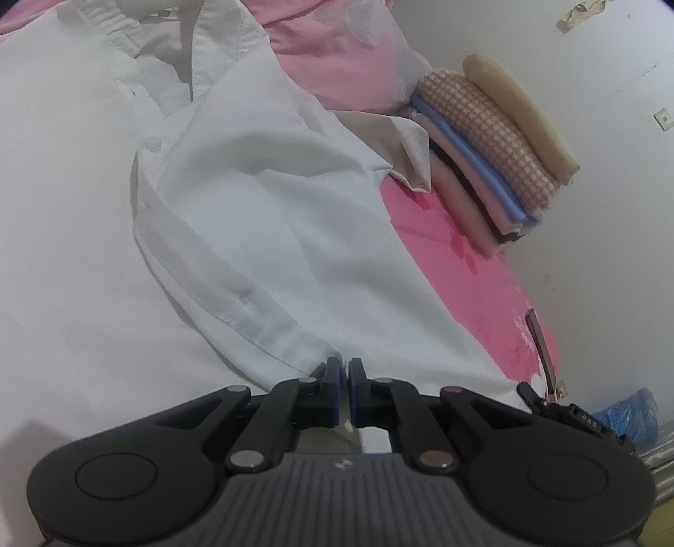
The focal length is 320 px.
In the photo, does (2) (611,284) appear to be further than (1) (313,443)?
Yes

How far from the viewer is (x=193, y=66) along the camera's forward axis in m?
0.21

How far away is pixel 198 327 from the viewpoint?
13.0cm

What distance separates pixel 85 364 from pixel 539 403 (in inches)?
15.11

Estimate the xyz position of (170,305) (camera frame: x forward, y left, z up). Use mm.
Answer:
(128, 74, -14)

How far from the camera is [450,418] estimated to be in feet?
0.26

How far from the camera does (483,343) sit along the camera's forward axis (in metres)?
0.32

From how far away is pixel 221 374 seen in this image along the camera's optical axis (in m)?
0.13

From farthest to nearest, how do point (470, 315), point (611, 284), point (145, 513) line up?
point (611, 284) → point (470, 315) → point (145, 513)

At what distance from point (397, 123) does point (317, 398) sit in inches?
13.16

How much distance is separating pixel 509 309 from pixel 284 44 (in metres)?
0.47

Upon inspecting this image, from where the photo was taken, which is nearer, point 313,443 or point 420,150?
point 313,443

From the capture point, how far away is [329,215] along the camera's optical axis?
20.9 cm

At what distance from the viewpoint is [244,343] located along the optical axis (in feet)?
0.46

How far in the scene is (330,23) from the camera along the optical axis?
0.30 meters

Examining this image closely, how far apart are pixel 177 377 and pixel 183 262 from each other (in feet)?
0.17

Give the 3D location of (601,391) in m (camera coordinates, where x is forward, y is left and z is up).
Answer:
(1.007, -1.205, -0.518)

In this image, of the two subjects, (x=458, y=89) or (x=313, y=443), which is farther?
(x=458, y=89)

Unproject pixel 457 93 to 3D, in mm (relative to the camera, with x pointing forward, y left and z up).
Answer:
(423, -188, 288)

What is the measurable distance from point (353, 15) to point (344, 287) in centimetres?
37.2

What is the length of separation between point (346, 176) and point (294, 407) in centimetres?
18.2

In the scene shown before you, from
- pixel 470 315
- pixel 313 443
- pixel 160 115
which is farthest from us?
pixel 470 315

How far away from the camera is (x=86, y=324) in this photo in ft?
0.32
